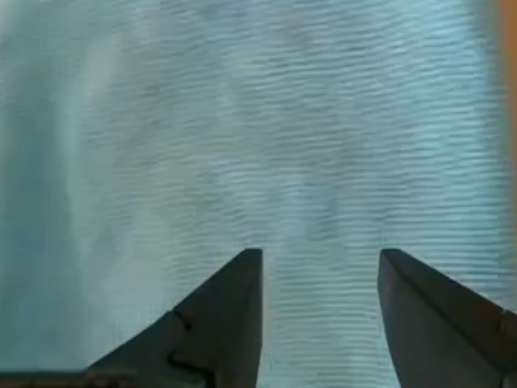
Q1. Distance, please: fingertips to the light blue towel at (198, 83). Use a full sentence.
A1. The gap between the jaw tips and the light blue towel at (198, 83) is about 69 millimeters.

